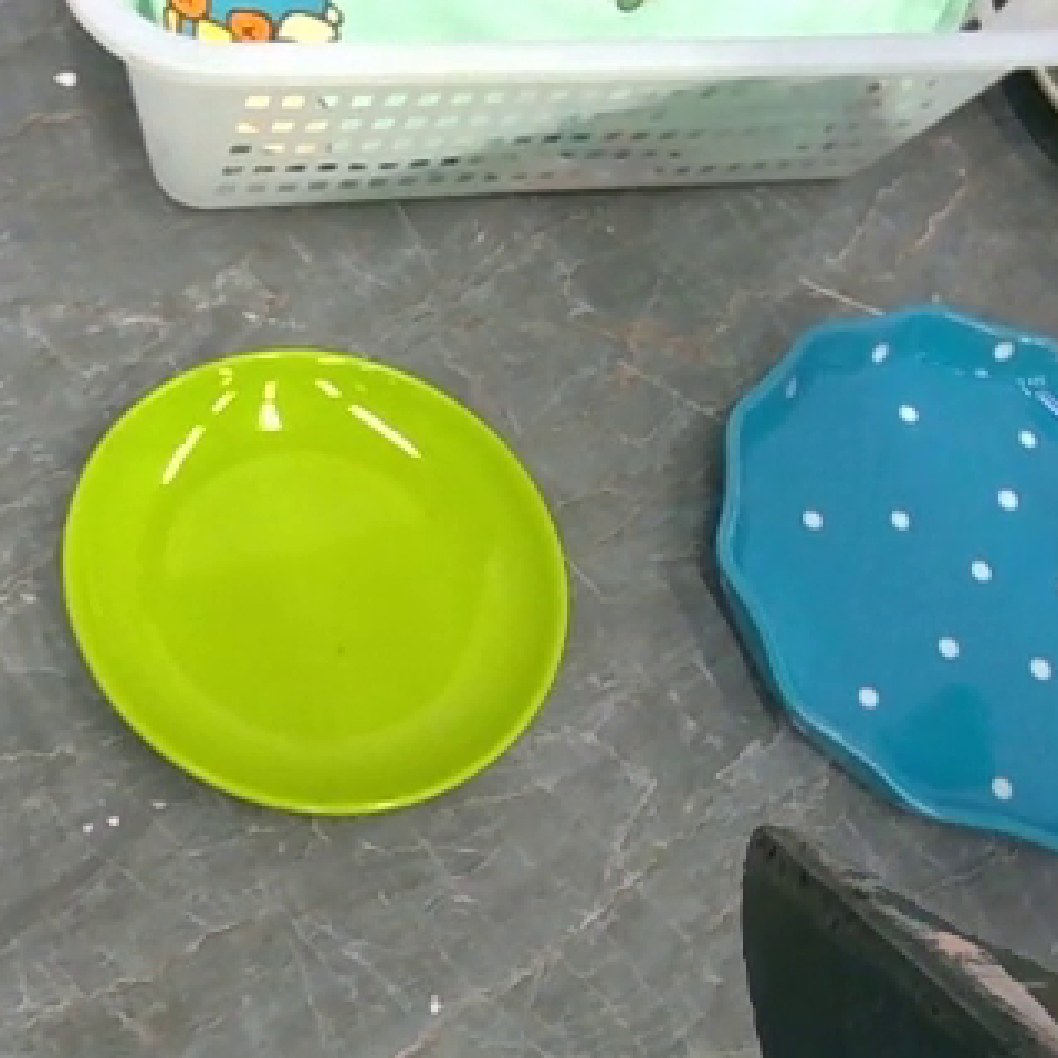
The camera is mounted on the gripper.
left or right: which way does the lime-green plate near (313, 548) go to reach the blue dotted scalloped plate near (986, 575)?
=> right
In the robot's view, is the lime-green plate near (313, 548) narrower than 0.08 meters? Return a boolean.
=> false
